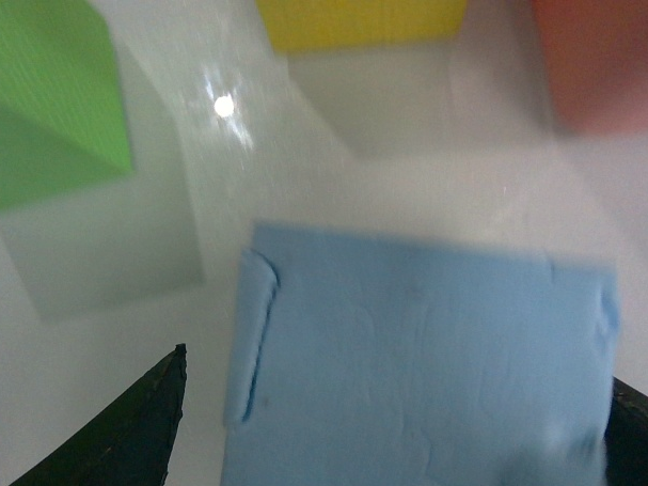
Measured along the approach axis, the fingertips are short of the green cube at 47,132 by 1.5 in.
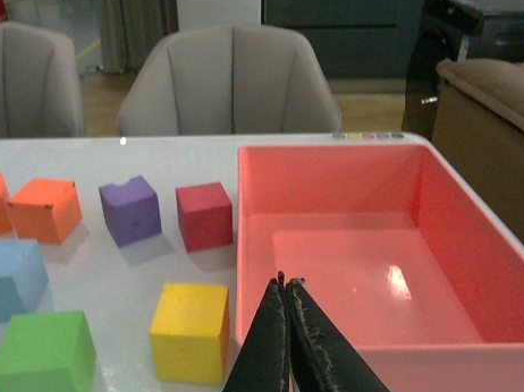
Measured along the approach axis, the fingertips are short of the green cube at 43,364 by 6.1 in.
